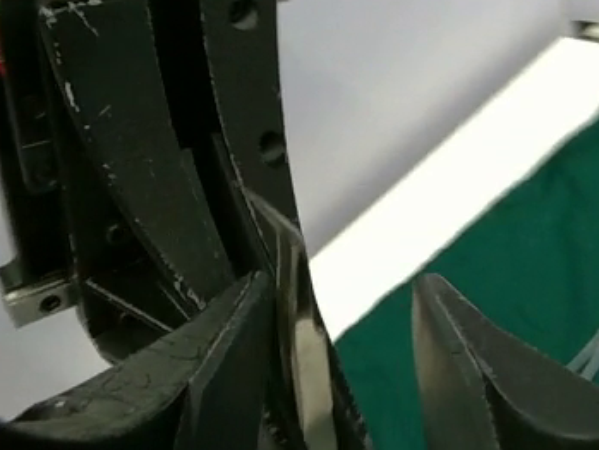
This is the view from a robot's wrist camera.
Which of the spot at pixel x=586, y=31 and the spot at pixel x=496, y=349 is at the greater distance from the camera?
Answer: the spot at pixel x=586, y=31
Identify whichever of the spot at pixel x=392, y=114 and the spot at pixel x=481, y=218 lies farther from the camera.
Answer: the spot at pixel x=392, y=114
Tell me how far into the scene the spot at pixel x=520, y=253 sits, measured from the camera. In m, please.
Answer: 0.594 m
